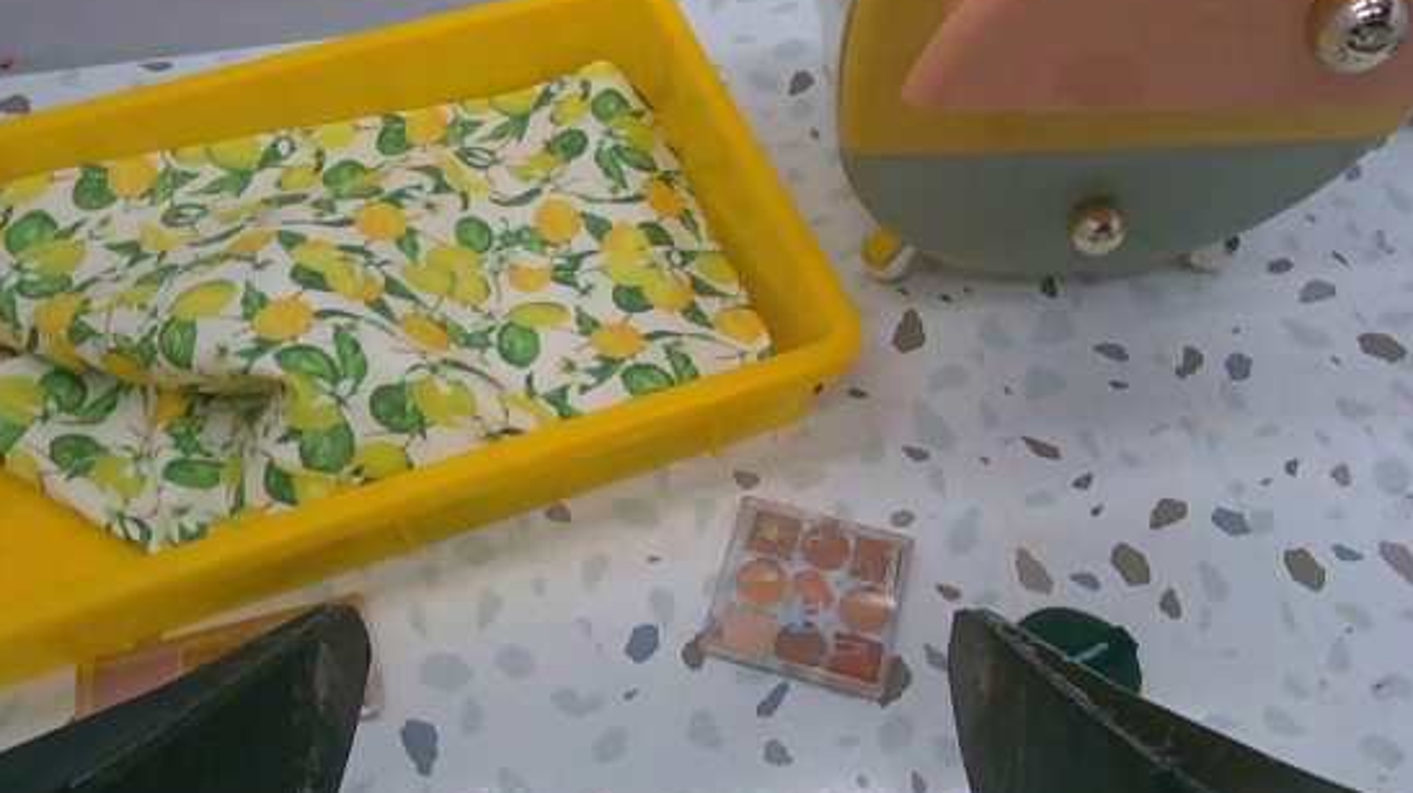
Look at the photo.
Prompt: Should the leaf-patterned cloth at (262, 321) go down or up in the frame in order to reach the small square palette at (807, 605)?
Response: down

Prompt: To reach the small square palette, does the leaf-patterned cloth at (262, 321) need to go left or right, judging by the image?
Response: right

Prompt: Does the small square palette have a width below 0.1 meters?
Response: yes

